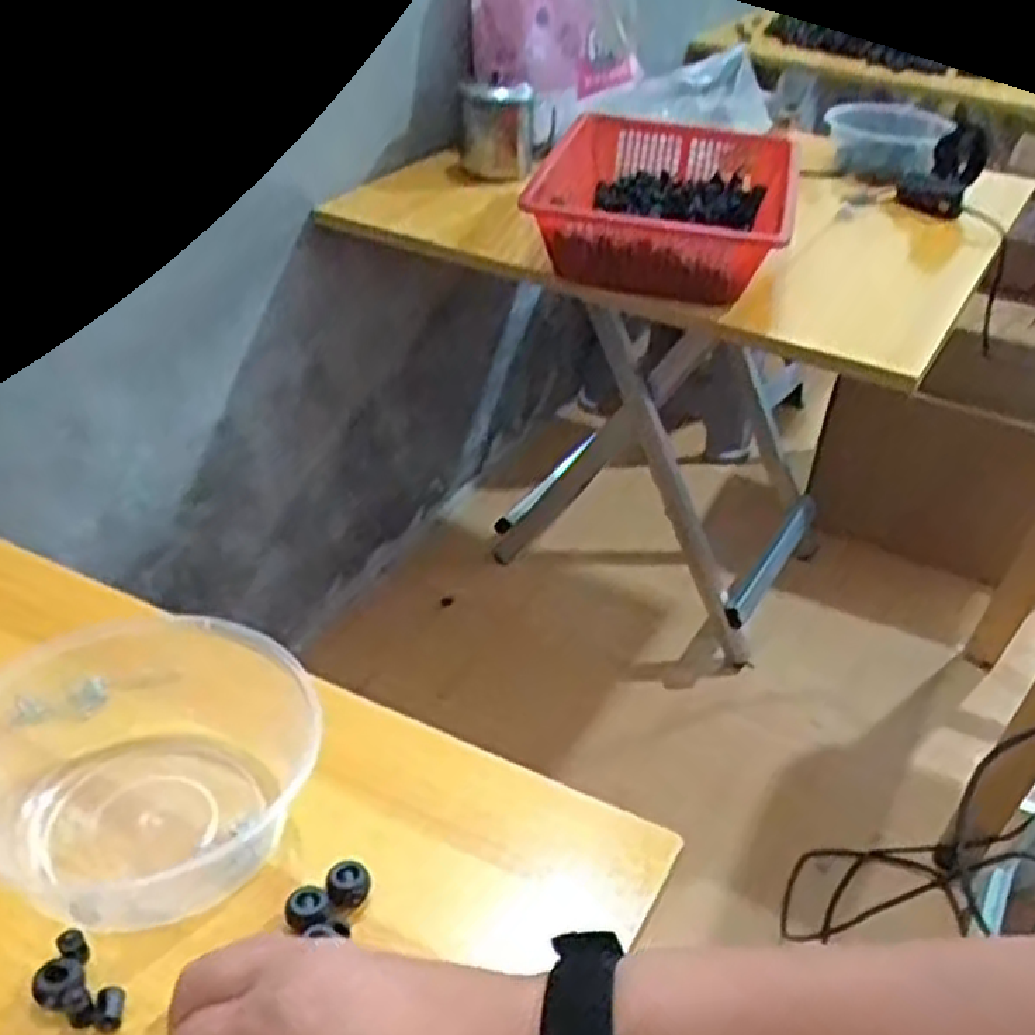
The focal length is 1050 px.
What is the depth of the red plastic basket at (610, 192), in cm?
99.9
